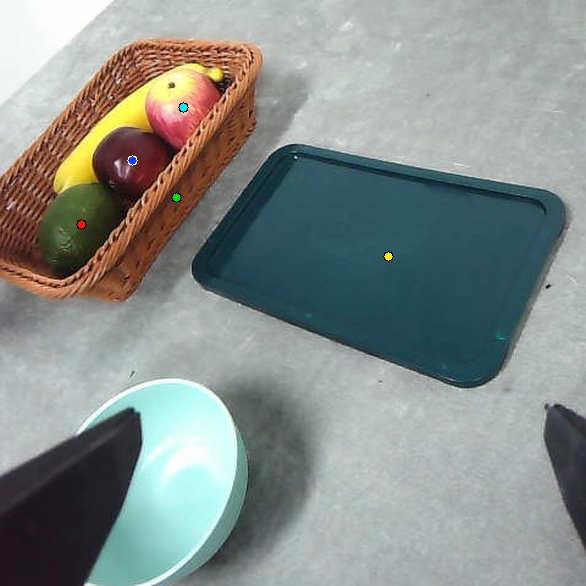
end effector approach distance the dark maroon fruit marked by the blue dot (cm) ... 37.5
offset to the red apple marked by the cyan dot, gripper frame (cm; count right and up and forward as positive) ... [-13.8, 4.8, 40.0]
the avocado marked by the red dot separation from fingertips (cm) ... 39.8
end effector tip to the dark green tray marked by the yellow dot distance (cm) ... 29.6
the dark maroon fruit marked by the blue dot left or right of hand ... left
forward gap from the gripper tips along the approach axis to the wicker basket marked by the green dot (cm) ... 35.1
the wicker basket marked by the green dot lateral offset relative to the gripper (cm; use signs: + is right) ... -13.8
